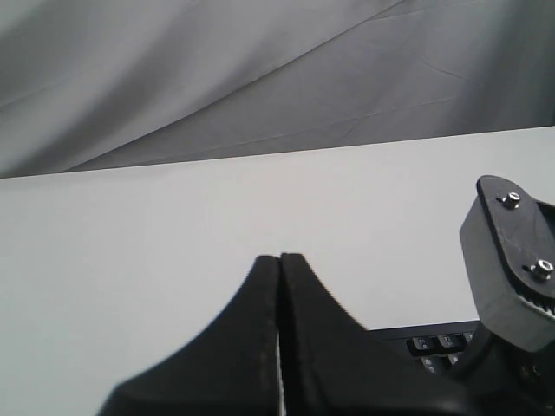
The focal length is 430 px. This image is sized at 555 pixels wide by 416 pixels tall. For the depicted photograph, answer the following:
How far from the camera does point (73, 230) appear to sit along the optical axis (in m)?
0.496

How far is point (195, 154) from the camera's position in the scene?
1.050 metres

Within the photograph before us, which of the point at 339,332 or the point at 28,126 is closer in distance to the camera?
the point at 339,332

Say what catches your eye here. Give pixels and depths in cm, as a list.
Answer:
- keyboard (434,342): 31.2 cm

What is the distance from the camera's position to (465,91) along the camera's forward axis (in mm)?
1073

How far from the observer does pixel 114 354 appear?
341mm

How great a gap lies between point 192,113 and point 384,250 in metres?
0.684

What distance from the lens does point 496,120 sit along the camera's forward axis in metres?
1.113

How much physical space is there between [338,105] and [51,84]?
639 millimetres

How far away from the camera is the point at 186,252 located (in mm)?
449

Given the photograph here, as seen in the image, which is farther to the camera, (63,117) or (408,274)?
(63,117)

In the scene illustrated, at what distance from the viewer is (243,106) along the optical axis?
1.009 m

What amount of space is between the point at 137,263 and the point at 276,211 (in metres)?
0.164

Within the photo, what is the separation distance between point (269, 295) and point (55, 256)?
0.436 meters

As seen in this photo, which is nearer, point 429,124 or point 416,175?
point 416,175

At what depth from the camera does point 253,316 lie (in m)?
0.081

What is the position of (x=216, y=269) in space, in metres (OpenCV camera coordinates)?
(-0.059, 0.080, 0.424)

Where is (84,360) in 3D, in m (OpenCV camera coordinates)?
(-0.150, 0.135, 0.337)
